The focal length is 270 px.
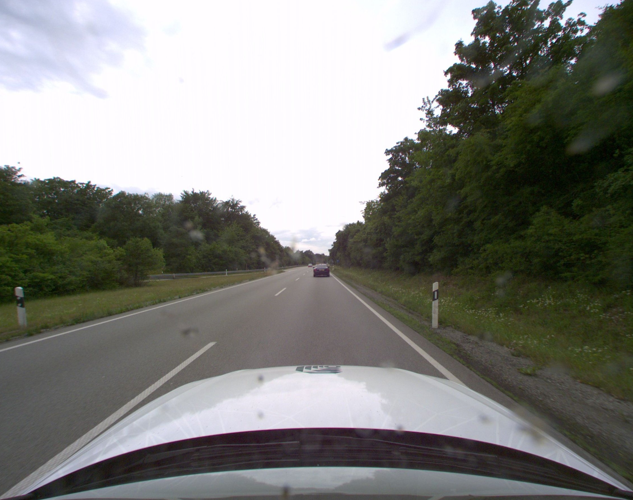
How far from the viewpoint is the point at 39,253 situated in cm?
1888

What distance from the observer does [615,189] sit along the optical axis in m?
6.48

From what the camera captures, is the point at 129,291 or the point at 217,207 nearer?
the point at 129,291

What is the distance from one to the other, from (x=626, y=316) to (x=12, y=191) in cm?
6873

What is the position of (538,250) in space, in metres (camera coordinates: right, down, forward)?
(6.98, 0.02, 8.69)

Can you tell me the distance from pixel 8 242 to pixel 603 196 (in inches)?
1154

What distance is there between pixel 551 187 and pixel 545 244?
341 centimetres

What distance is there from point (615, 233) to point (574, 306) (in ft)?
6.22

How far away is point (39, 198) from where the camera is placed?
50.0 m

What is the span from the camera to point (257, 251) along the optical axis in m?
71.1

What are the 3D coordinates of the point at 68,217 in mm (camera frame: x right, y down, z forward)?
(-45718, -5832, 50294)

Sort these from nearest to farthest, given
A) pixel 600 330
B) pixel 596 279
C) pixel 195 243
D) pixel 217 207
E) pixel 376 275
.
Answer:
pixel 600 330 < pixel 596 279 < pixel 376 275 < pixel 195 243 < pixel 217 207

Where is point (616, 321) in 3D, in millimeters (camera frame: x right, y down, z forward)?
(6407, 1525, 5837)

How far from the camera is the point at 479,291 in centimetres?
1092

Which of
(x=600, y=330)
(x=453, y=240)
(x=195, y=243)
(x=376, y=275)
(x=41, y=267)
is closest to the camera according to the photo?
(x=600, y=330)

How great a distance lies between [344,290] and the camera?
1529 cm

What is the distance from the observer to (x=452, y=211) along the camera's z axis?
1379 centimetres

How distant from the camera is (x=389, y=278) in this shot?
78.2 ft

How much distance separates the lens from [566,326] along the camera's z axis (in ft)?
20.9

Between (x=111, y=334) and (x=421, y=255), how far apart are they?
57.6 ft

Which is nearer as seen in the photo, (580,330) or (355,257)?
(580,330)

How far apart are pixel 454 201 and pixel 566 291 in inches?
296

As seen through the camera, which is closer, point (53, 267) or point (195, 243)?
point (53, 267)
